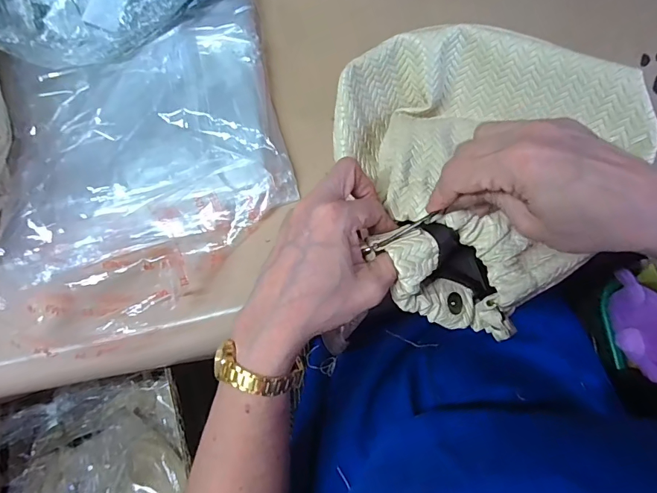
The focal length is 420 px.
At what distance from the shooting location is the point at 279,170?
0.40 metres

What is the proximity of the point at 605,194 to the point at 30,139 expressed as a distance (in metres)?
0.47

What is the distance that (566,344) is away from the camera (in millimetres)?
450

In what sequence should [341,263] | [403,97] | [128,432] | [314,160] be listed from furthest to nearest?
[128,432]
[314,160]
[403,97]
[341,263]

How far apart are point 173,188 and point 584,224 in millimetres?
320

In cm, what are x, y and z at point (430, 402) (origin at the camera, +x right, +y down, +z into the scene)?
(8.6, 12.8, 35.7)

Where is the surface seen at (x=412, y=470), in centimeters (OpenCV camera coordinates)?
(5.2, 13.5, 26.6)

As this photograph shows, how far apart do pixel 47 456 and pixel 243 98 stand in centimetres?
72.3

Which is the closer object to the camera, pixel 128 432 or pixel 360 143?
pixel 360 143

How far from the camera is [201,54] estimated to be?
17.19 inches

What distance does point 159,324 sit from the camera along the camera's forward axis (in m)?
0.36

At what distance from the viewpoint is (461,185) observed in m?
0.25

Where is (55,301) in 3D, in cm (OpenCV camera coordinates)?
(-23.9, 4.7, 37.7)

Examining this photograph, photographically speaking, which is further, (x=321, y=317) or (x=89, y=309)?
(x=89, y=309)

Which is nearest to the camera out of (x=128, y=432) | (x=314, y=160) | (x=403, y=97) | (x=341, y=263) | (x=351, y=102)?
(x=341, y=263)

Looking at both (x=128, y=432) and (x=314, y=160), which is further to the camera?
(x=128, y=432)

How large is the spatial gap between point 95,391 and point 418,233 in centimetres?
67.6

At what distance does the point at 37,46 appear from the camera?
0.38 metres

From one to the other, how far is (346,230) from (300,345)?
77 mm

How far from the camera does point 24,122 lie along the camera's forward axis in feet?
1.32

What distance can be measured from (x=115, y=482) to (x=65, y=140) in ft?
1.70

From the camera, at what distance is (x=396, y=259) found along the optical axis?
282mm

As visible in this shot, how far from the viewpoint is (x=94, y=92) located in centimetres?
41.4
